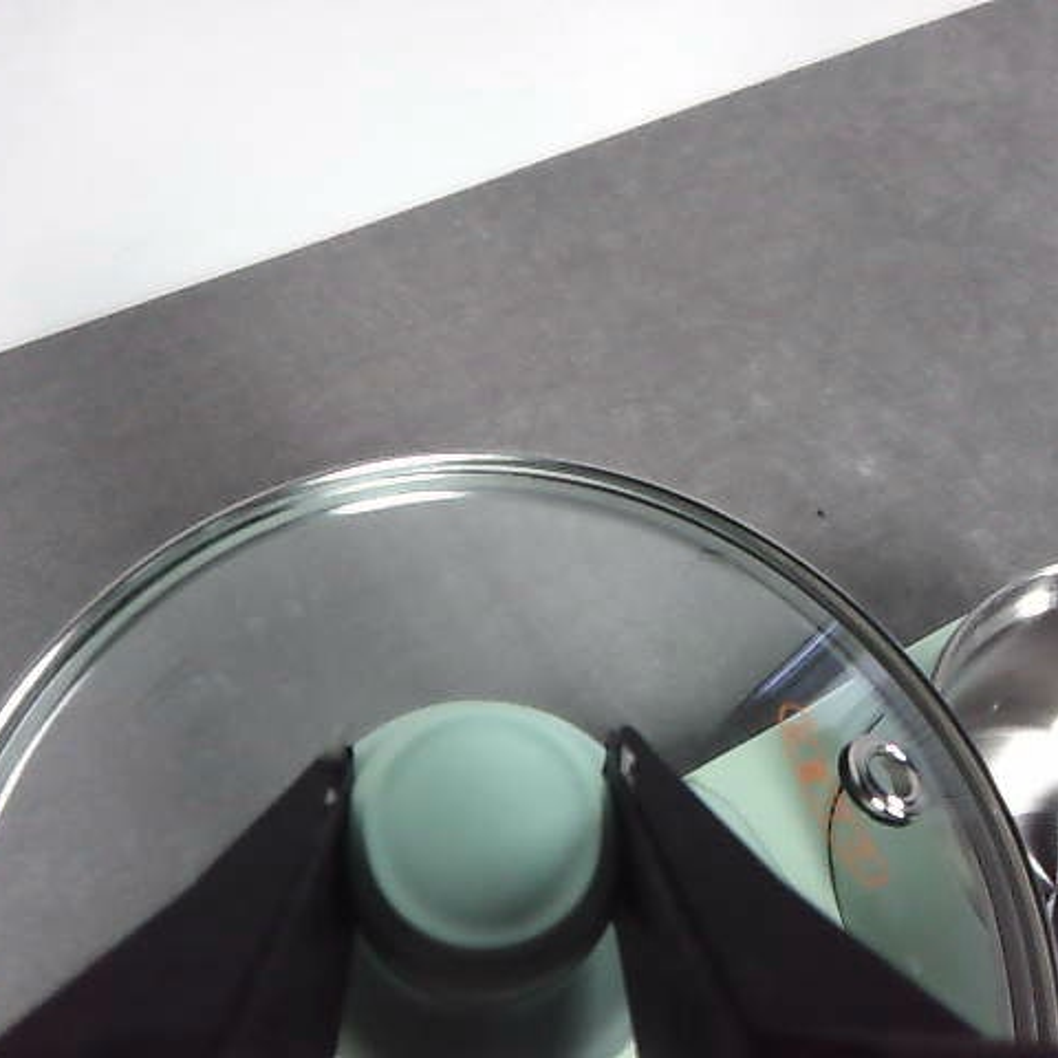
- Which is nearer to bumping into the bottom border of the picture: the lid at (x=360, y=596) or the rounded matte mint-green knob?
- the rounded matte mint-green knob
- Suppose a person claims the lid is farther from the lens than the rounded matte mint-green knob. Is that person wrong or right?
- right
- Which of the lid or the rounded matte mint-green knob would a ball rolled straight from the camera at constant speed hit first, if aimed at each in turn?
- the rounded matte mint-green knob
